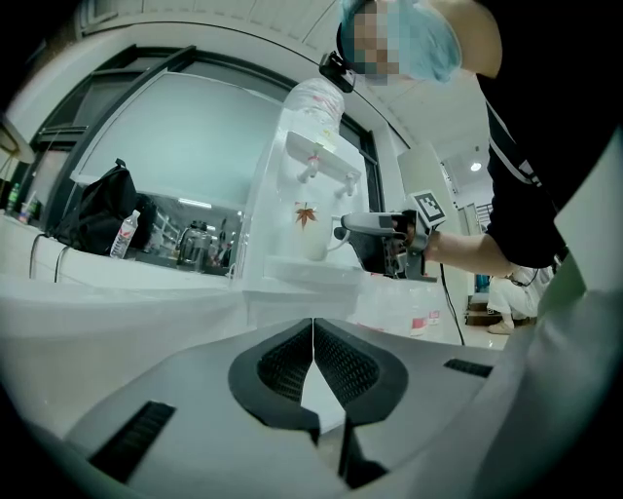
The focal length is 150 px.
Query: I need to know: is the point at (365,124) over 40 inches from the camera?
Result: yep
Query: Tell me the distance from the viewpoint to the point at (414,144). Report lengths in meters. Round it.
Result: about 2.09 meters
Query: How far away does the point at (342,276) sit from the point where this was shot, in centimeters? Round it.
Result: about 29 centimeters
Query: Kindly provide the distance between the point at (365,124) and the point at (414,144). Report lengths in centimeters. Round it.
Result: about 117 centimeters
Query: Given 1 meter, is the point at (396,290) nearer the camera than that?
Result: yep
